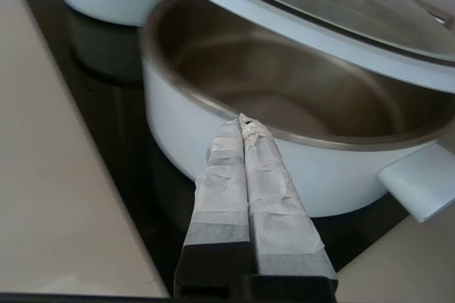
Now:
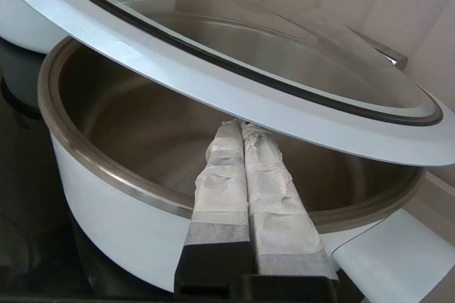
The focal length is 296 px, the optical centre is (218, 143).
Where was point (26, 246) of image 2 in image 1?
[130, 174]
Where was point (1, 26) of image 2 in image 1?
[76, 0]
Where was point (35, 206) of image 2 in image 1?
[130, 146]
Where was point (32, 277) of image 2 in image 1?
[137, 196]
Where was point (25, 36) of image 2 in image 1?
[97, 8]
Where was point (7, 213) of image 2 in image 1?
[111, 150]
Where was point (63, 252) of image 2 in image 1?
[157, 179]
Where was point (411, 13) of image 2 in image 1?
out of view
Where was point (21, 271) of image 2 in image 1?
[129, 191]
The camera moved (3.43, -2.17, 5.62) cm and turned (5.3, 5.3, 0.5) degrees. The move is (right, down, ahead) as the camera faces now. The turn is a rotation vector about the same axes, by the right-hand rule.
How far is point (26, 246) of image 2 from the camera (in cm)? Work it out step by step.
In image 1: (130, 174)
Lens distortion: small
Corrected for the turn = (130, 174) rotated by (-5.3, -5.3, -0.5) degrees = (98, 204)
Shift in x = 98 − 26 = 72 px
Pixels from centre = 98 − 218 = -120 px
Depth = (focal length × move right − pixels from centre × move ahead) ÷ shift = (296 × 3.43 − (-120) × 5.62) ÷ 72 = (1015.28 − (-674.4)) ÷ 72 = 1689.68 ÷ 72 = 23.5 cm
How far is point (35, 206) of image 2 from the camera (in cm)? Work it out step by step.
In image 1: (130, 146)
Lens distortion: small
Corrected for the turn = (130, 146) rotated by (-5.3, -5.3, -0.5) degrees = (99, 175)
Shift in x = 99 − 35 = 64 px
Pixels from centre = 99 − 218 = -119 px
Depth = (focal length × move right − pixels from centre × move ahead) ÷ shift = (296 × 3.43 − (-119) × 5.62) ÷ 64 = (1015.28 − (-668.78)) ÷ 64 = 1684.06 ÷ 64 = 26.3 cm
